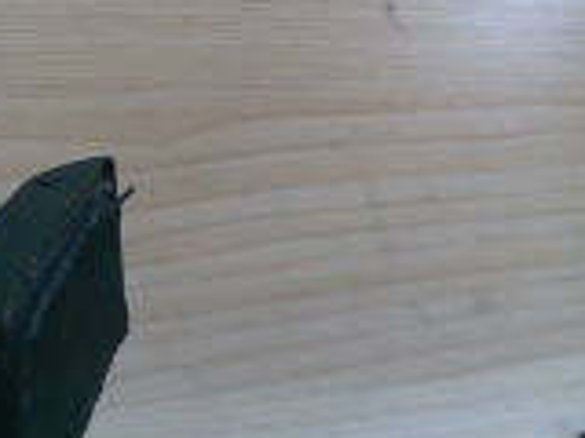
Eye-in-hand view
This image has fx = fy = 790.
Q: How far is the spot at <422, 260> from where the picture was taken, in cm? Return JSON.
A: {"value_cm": 18.8}
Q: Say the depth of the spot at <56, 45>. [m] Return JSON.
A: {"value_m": 0.204}
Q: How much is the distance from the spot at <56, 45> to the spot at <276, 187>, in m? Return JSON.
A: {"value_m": 0.070}
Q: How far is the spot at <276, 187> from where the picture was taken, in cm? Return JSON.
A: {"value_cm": 19.1}
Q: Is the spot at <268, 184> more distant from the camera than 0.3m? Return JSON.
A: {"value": false}
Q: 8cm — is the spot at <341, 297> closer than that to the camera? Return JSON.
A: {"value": false}
